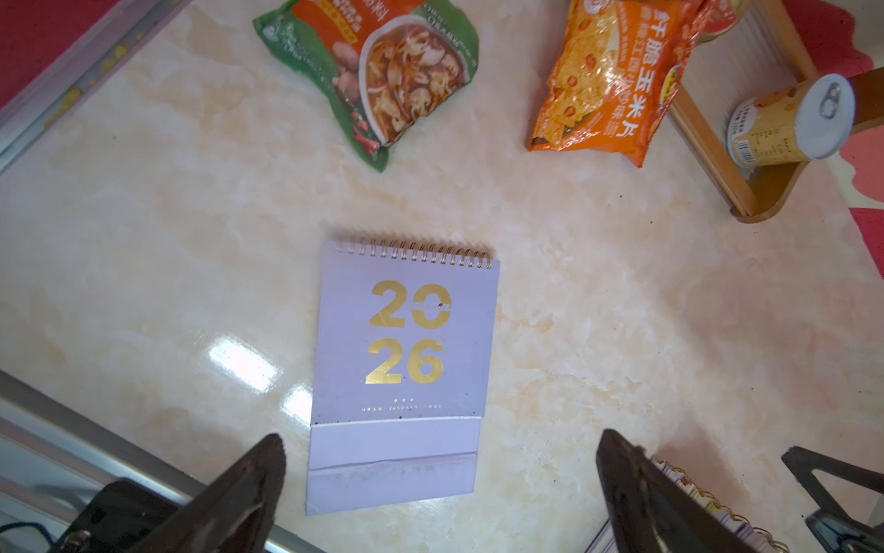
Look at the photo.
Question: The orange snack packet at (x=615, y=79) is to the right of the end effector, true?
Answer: yes

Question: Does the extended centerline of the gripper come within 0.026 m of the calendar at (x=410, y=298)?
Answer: no

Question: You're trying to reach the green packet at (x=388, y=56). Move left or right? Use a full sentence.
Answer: Relative to the end effector, the green packet at (x=388, y=56) falls on the left.

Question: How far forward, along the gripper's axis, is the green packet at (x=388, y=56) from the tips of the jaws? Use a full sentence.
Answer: In the pointing direction, the distance still to close between the jaws and the green packet at (x=388, y=56) is 0.210 m.

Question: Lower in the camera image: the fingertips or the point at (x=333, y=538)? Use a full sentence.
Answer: In the camera image, the point at (x=333, y=538) appears lower than the fingertips.

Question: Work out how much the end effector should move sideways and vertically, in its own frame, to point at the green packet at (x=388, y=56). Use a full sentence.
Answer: It's 0.036 m to the left and 0.117 m up in the gripper's frame.

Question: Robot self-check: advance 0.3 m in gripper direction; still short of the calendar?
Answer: no

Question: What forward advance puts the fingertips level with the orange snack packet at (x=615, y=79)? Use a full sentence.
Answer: In the pointing direction, the distance still to close between the jaws and the orange snack packet at (x=615, y=79) is 0.230 m.

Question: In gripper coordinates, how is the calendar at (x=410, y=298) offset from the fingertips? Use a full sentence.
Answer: It's 0.022 m to the left, 0.047 m down and 0.157 m forward.

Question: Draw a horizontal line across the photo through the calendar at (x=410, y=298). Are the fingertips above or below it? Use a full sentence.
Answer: The fingertips appear below the calendar at (x=410, y=298) in the photo.

